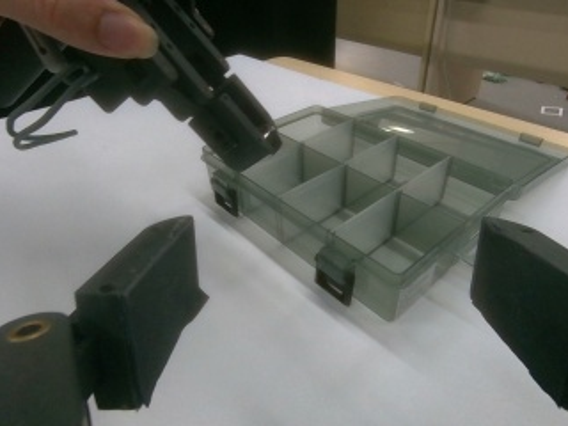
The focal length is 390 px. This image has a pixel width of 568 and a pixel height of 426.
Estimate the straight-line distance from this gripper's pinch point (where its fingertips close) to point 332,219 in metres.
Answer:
0.185

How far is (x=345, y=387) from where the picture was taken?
0.190m

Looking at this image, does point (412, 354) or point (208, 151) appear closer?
point (412, 354)

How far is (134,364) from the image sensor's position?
0.218 feet

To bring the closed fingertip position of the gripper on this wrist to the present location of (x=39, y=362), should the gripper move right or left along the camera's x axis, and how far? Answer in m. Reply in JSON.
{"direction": "left", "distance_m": 0.047}

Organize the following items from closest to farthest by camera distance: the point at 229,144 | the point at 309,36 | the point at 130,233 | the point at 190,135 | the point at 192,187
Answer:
the point at 229,144, the point at 130,233, the point at 192,187, the point at 190,135, the point at 309,36

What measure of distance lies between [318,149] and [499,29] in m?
1.513

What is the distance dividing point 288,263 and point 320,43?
52.08 inches

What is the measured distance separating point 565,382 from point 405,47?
6.283 ft

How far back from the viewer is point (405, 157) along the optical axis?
314 mm

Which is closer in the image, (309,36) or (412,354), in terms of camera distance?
(412,354)

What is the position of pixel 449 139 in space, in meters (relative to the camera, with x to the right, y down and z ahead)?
(0.166, -0.074, 0.379)

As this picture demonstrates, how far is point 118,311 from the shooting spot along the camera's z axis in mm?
64

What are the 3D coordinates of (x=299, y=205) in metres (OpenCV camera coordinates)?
(0.011, -0.005, 0.267)

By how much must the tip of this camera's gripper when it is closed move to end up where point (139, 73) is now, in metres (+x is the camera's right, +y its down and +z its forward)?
(-0.072, -0.062, 0.045)

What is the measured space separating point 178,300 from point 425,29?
1.841 metres

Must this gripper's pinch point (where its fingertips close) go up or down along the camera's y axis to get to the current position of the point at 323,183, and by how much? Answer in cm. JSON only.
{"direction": "up", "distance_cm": 2.7}

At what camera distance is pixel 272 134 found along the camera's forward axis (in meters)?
0.217

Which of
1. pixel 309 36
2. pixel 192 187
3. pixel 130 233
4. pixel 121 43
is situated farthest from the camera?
pixel 309 36

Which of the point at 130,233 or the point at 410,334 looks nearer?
the point at 410,334

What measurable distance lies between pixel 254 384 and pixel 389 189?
14.6cm

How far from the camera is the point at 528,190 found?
0.966ft

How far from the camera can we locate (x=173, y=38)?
7.68 inches

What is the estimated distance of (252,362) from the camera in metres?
0.204

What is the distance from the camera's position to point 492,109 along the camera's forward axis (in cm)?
201.6

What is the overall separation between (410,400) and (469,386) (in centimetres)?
3.1

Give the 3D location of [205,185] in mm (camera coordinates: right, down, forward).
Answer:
(-69, -24, 345)
